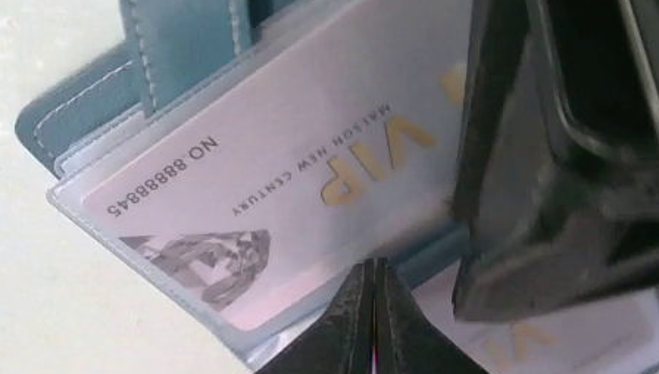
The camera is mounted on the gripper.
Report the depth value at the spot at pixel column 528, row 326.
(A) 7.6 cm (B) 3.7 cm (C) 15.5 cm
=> C
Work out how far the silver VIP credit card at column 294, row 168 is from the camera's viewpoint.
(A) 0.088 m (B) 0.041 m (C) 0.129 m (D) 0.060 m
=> C
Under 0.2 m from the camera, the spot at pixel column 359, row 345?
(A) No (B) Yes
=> B
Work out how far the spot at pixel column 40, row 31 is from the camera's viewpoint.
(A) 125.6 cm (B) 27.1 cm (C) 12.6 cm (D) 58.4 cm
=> C
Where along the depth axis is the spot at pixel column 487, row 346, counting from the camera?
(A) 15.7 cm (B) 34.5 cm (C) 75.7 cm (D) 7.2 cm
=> A
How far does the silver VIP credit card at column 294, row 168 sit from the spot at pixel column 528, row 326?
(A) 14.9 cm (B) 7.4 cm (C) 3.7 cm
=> B
